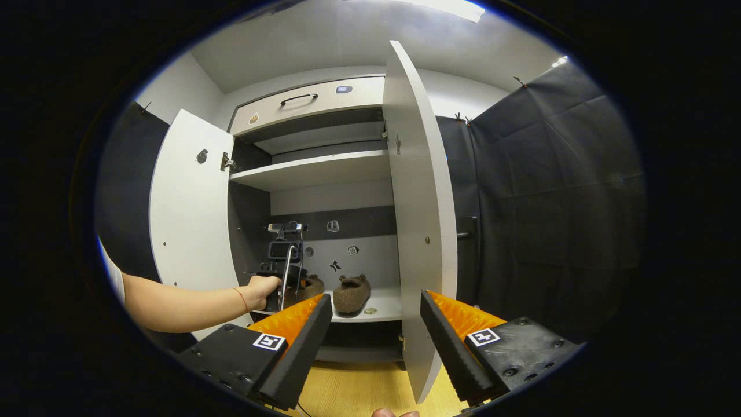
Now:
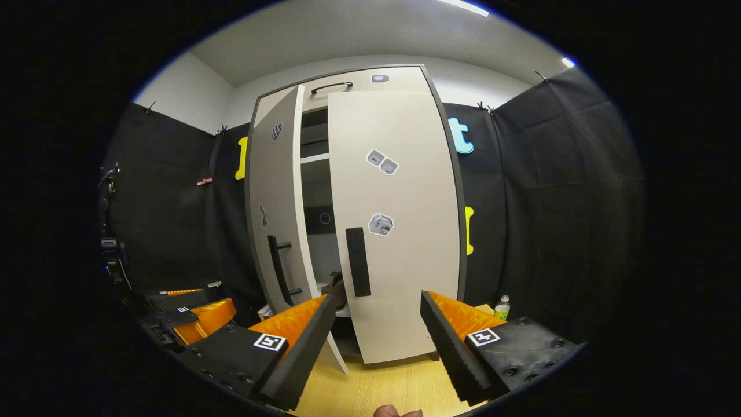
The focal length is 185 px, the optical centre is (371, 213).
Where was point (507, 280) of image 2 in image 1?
[483, 289]
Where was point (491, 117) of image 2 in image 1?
[468, 128]
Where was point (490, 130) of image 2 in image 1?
[466, 140]
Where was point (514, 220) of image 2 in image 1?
[489, 230]
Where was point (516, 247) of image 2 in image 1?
[492, 256]
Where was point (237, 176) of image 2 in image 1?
hidden
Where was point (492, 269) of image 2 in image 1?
[467, 279]
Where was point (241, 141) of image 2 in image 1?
hidden
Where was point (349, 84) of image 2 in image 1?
[315, 96]
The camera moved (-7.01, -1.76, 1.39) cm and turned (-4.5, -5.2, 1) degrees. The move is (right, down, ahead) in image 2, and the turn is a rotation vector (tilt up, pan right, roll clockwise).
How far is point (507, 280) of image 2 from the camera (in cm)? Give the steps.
In image 1: (483, 289)
Lens distortion: too large to triangulate
Depth by eye ≈ 91.8 cm
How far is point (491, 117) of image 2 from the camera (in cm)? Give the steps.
In image 1: (468, 128)
Lens distortion: too large to triangulate
Depth by eye ≈ 96.4 cm
